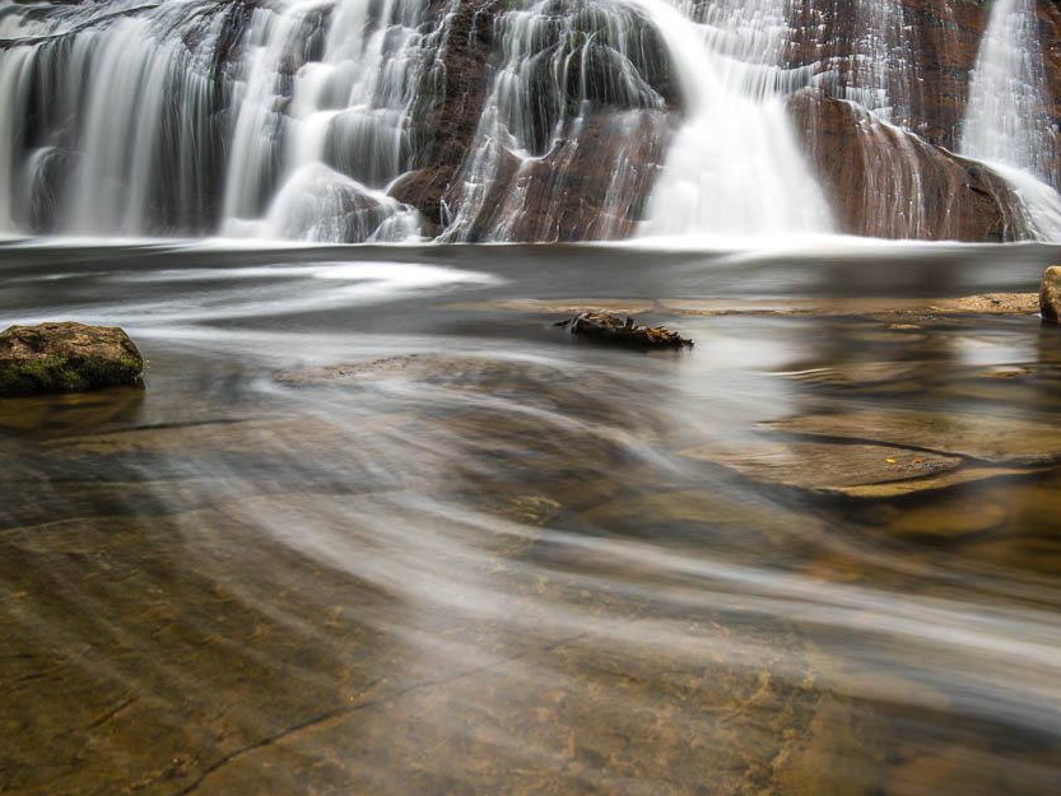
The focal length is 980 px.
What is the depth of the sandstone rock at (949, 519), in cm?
260.7
